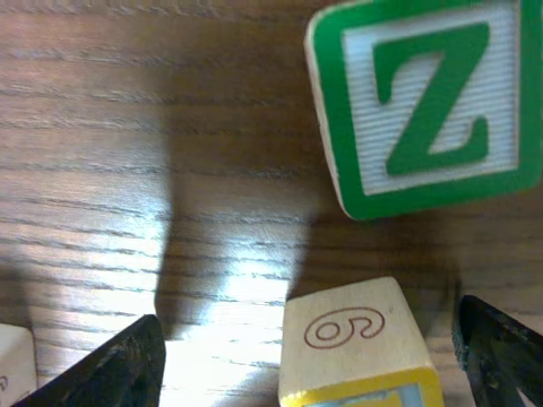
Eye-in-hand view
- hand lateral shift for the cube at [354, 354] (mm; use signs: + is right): 12
